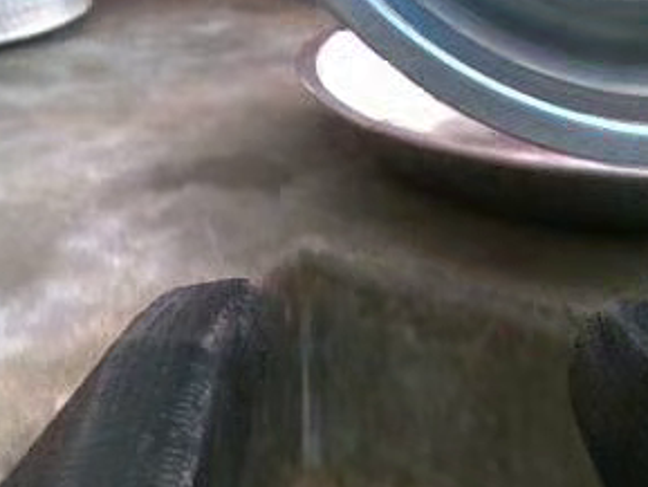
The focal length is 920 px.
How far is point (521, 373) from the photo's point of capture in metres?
0.213

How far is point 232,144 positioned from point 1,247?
9.3 cm

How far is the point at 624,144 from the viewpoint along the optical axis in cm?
18.6

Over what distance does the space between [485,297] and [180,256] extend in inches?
3.00

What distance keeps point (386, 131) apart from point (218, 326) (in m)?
0.152

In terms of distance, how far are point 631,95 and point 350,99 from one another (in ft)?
0.288

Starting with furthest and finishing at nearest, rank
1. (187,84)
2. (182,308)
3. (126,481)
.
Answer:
(187,84) → (182,308) → (126,481)

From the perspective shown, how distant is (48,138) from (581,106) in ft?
0.637

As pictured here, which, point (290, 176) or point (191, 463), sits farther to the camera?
point (290, 176)

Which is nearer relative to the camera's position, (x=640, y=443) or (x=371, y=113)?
(x=640, y=443)

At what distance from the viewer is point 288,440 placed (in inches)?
9.85

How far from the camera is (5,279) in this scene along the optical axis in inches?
8.66

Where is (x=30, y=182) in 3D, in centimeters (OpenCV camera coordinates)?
(-8.8, -1.8, 27.5)

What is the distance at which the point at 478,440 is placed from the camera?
0.228 m

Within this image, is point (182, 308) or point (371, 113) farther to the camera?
point (371, 113)

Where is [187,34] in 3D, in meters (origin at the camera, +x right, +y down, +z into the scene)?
(-0.067, -0.103, 0.449)

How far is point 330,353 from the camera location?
0.240 meters

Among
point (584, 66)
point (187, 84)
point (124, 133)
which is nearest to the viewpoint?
point (584, 66)

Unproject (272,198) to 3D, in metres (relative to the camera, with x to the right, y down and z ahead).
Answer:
(-0.015, -0.013, 0.262)

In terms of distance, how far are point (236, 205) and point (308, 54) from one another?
0.207 ft

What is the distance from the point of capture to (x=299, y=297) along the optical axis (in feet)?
0.773

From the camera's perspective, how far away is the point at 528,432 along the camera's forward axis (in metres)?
0.219

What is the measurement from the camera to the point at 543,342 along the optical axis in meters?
0.206
